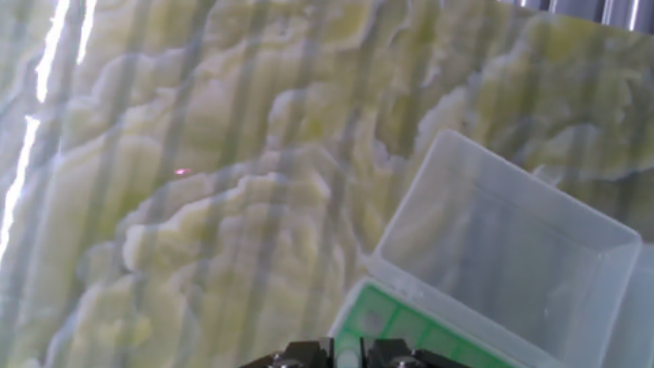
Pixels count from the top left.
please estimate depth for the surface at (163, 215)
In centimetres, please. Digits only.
43.2
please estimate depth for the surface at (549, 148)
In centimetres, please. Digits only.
42.9
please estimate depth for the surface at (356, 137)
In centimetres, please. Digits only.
43.2
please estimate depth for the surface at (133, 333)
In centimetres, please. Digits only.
42.9
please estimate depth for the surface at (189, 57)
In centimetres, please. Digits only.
43.7
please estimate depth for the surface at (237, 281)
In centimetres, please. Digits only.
42.9
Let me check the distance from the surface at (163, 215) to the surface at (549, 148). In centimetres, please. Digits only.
27.5
